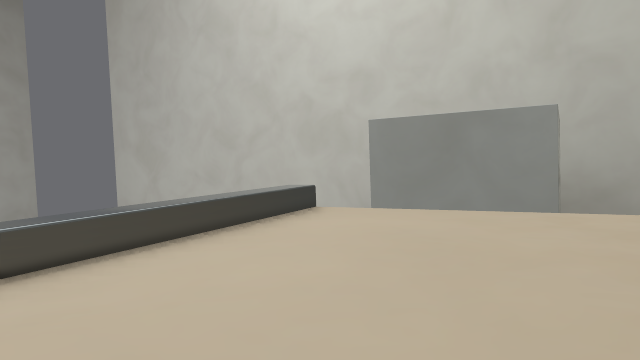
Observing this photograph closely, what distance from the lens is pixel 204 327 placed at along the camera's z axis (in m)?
0.11

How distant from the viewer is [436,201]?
1.69 meters

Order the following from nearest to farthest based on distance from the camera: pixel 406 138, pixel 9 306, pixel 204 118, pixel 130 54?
pixel 9 306 < pixel 406 138 < pixel 204 118 < pixel 130 54

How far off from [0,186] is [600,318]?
20.334 feet

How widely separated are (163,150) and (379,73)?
2.26m

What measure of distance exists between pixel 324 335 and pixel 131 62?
4699 millimetres

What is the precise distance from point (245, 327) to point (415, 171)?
166.2 cm

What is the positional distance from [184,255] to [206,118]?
3765 millimetres

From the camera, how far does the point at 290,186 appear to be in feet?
1.23

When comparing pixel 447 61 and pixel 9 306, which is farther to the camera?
pixel 447 61

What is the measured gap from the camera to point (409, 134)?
172.6 cm

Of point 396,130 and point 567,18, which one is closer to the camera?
point 396,130

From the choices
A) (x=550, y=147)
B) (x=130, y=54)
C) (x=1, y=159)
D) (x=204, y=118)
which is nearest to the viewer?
(x=550, y=147)

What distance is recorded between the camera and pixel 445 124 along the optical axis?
1.65 metres

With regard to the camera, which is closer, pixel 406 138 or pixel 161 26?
pixel 406 138

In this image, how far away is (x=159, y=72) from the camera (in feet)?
13.32

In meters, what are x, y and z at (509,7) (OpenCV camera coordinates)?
(1.129, -1.027, 2.555)

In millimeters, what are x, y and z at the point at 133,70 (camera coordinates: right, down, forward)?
(-1843, -1082, 4239)

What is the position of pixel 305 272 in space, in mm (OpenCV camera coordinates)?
(-6, 36, 165)

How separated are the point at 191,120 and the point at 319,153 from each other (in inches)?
53.86

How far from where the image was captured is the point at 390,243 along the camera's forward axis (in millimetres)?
213

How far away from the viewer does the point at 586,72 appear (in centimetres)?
238.5

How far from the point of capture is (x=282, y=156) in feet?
11.24
